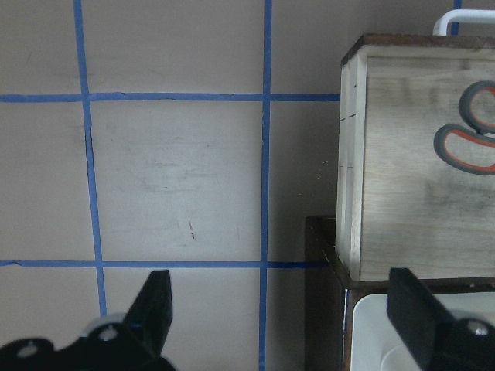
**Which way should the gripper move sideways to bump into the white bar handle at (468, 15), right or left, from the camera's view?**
Right.

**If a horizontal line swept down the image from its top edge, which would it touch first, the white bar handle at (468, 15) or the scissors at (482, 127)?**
The white bar handle.

